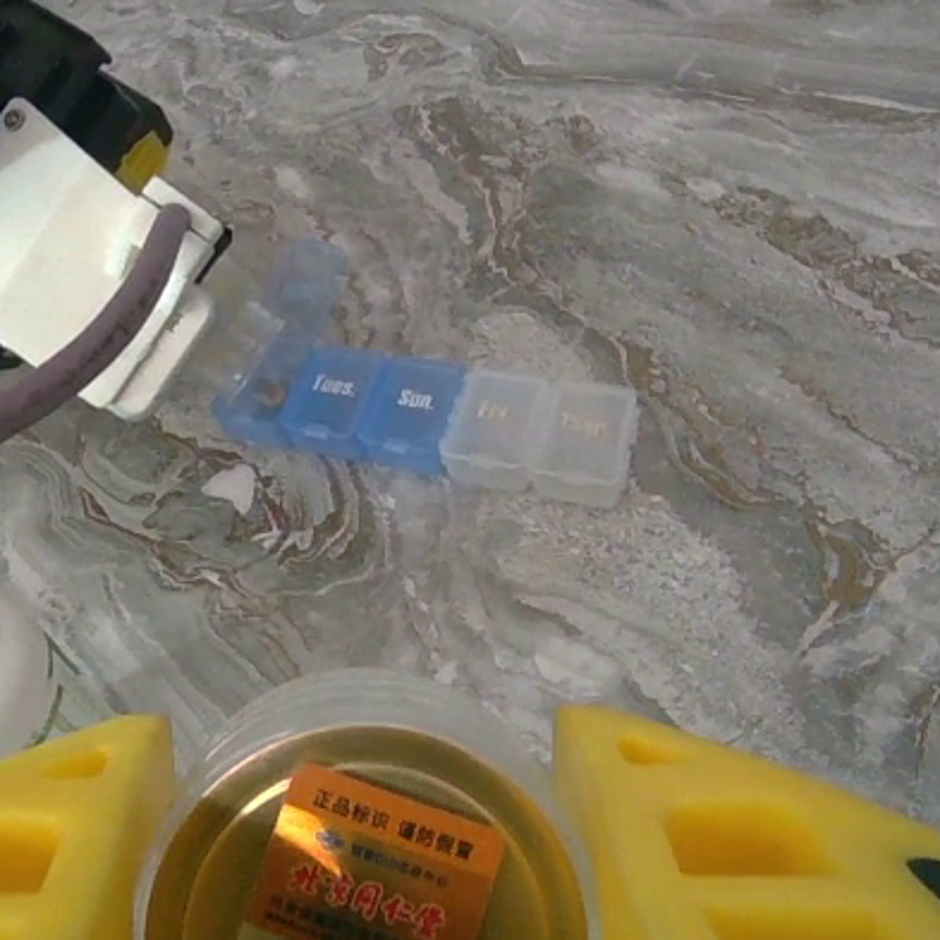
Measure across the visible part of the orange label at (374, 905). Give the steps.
Actual size ≈ 1.9 cm
Endpoints: (262, 869), (476, 939)
Apparent size = √((476 − 262)² + (939 − 869)²) = 225 px
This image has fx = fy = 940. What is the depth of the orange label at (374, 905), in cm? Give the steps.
Distance = focal length × actual size / apparent size = 940 × 1.9 / 225 = 7.9 cm
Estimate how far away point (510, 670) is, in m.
0.272
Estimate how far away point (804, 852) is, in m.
0.067
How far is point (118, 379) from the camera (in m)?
0.245
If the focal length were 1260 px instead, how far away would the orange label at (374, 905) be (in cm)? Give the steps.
Distance = focal length × actual size / apparent size = 1260 × 1.9 / 225 = 10.6 cm
